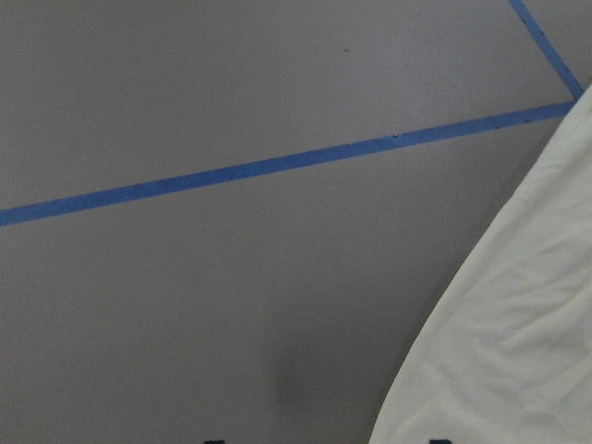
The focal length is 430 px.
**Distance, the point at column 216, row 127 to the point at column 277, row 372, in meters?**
0.148 meters.

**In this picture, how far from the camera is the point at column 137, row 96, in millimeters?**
271 millimeters.

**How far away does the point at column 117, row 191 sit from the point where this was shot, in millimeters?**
241 millimeters.

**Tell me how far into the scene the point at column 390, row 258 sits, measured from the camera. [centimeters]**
23.0 centimeters.

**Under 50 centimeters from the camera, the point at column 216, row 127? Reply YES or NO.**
YES.

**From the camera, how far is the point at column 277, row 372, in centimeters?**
20.3 centimeters.

